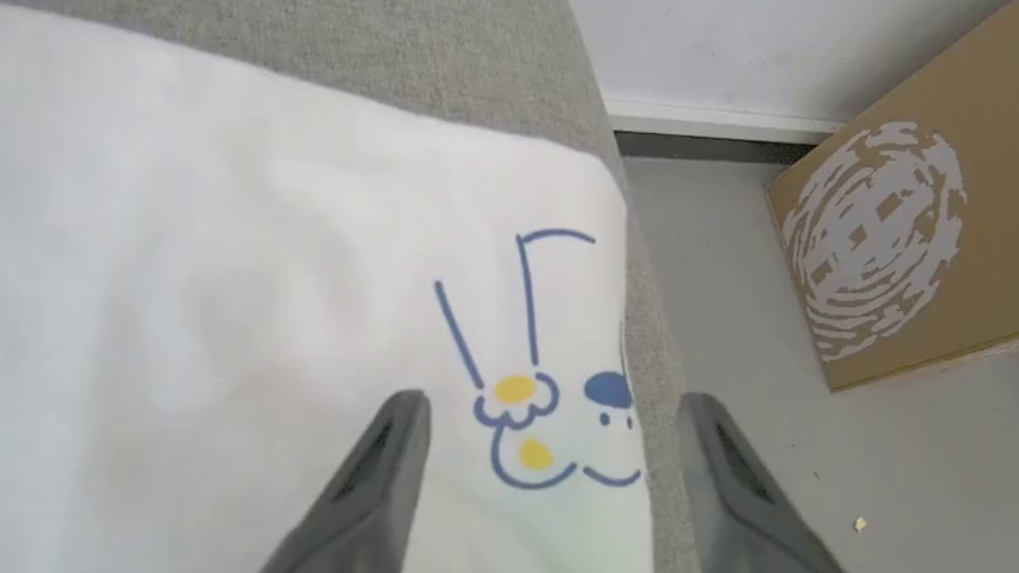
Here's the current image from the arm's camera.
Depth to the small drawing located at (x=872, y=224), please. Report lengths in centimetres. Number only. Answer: 62.1
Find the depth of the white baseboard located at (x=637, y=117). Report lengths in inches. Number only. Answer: 24.5
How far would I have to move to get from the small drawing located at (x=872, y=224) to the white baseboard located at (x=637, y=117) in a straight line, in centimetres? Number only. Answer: 24.6
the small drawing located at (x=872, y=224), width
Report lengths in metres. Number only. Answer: 0.170
